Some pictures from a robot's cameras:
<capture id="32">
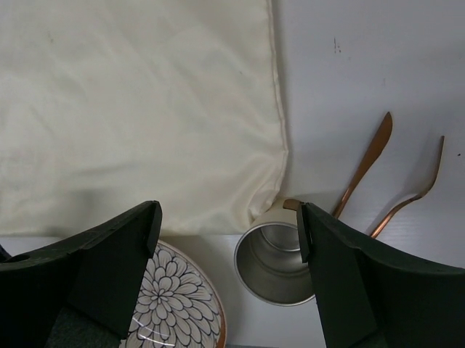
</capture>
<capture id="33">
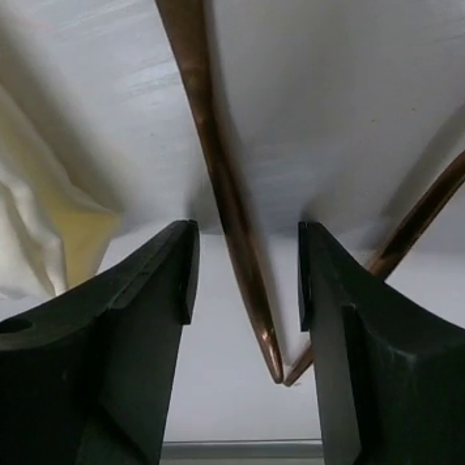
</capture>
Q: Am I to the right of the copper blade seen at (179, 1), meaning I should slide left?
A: yes
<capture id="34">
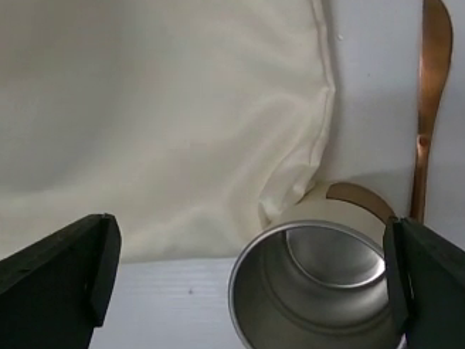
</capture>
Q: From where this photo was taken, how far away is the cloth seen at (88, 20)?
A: 12.2 inches
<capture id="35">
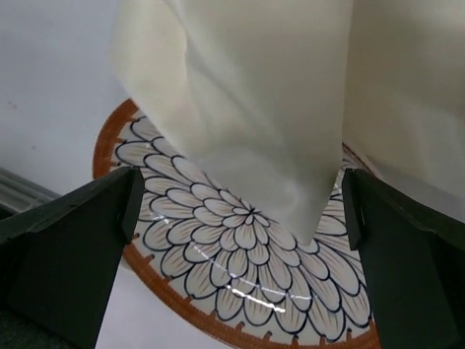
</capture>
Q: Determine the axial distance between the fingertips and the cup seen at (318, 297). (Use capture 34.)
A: 2.0 inches
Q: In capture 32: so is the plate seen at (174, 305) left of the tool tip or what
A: yes
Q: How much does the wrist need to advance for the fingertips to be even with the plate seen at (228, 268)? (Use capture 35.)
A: 0.9 inches
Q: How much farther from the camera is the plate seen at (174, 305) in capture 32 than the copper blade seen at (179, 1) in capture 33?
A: 10.5 inches
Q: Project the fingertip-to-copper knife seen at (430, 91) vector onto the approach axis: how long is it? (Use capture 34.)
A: 4.9 inches
